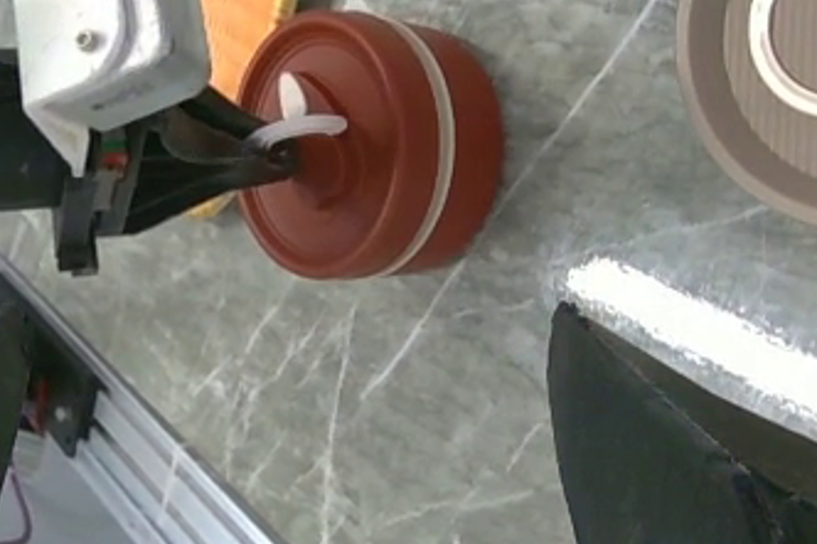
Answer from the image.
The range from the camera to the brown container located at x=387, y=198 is 380 mm.
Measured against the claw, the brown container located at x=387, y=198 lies right.
